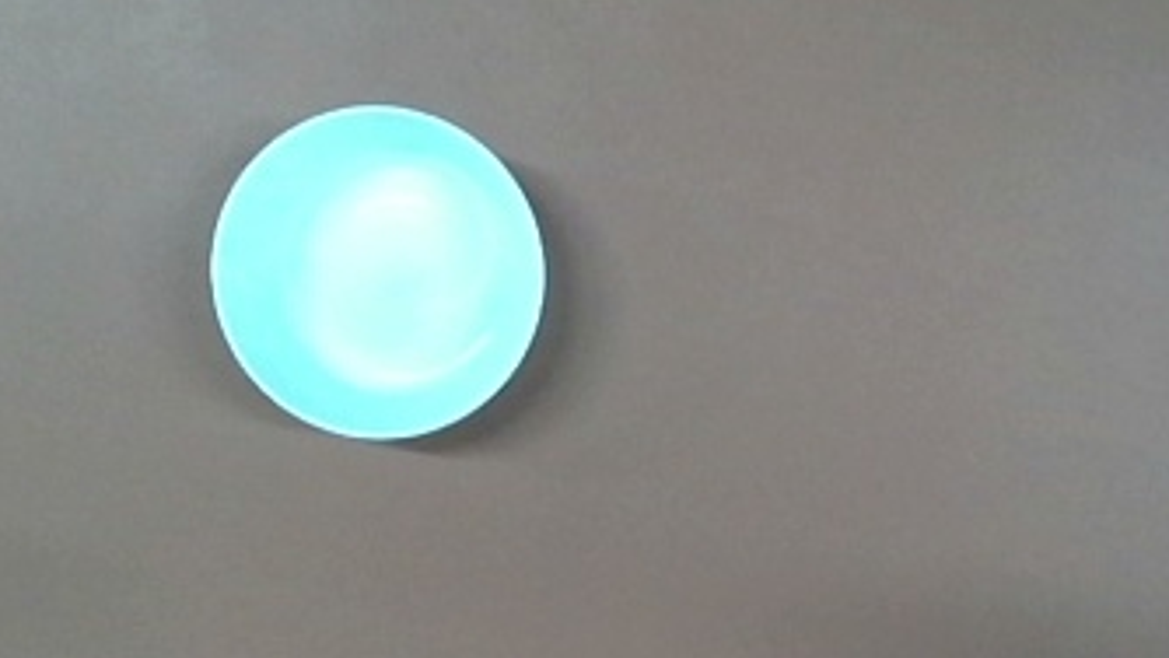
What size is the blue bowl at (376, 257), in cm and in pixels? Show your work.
Physical size: about 12.3 cm
Edges: (261, 154), (496, 389)
Size in pixels = sqrt((496 - 261)^2 + (389 - 154)^2) = 332 px
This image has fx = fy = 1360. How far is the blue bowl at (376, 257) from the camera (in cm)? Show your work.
Depth = focal length * physical size / size in pixels = 1360 * 12.3 / 332 = 50.4 cm
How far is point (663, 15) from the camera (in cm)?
52.5
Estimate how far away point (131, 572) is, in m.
0.54
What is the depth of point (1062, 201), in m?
0.53
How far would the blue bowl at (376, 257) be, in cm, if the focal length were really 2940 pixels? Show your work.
Depth = focal length * physical size / size in pixels = 2940 * 12.3 / 332 = 108.9 cm
